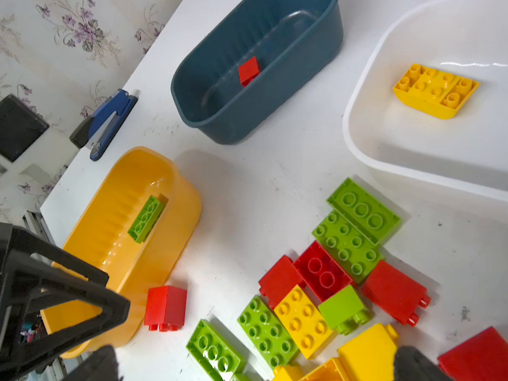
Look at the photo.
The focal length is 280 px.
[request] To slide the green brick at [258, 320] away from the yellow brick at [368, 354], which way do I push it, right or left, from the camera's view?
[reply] left
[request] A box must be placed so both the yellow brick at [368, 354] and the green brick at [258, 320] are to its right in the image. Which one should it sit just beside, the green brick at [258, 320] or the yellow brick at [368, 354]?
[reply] the green brick
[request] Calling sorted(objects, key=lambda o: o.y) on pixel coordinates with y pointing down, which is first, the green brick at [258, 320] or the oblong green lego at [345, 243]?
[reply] the oblong green lego
